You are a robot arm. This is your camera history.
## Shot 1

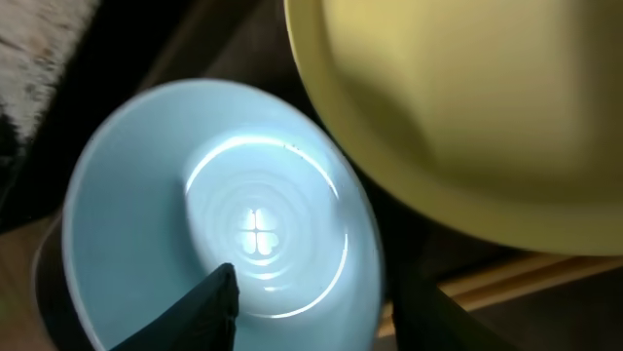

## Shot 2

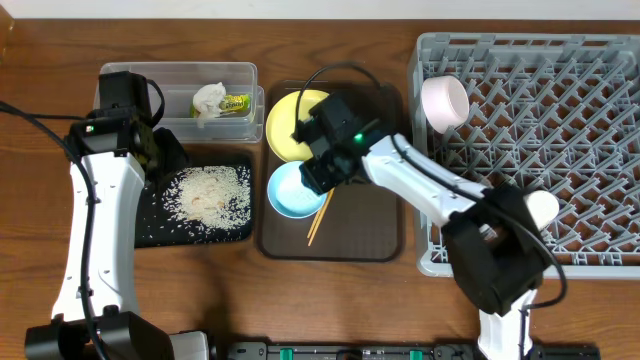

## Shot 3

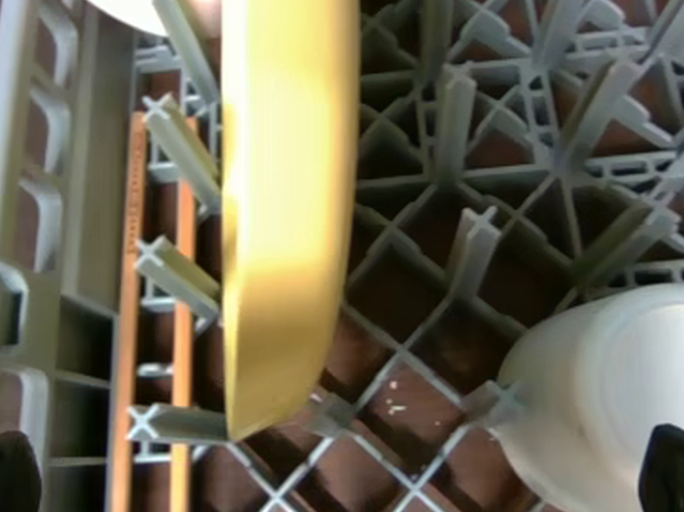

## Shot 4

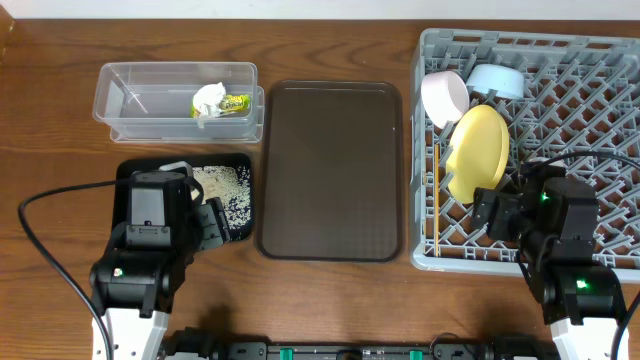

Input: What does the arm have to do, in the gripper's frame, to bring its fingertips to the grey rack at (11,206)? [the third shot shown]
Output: Estimate: 4.3 in to the left, 0.0 in up and 4.9 in forward.
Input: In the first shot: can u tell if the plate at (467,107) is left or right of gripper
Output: I'd say right.
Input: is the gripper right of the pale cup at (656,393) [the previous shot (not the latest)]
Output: no
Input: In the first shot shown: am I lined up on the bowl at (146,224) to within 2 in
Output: no
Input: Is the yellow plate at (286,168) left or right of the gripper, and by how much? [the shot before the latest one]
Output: Close to 0.3 in to the left.
